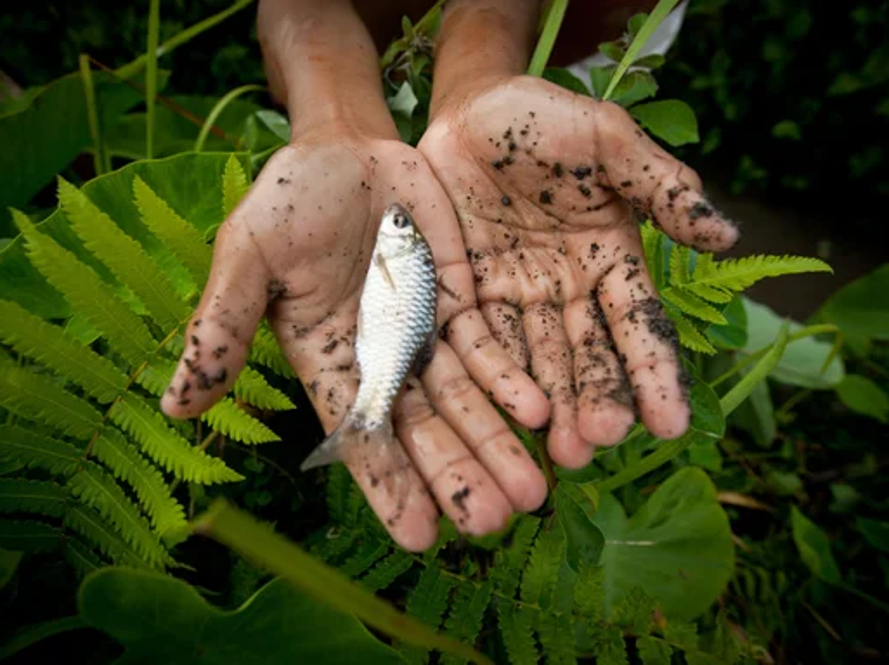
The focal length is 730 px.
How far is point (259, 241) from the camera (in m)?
0.318
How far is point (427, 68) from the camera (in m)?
0.518
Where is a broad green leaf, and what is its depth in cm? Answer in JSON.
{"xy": [118, 203], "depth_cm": 39.9}
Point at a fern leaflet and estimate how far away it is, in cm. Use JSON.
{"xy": [32, 336], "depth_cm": 30.9}
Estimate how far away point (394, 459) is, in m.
0.306
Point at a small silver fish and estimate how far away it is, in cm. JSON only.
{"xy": [387, 348], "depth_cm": 31.9}
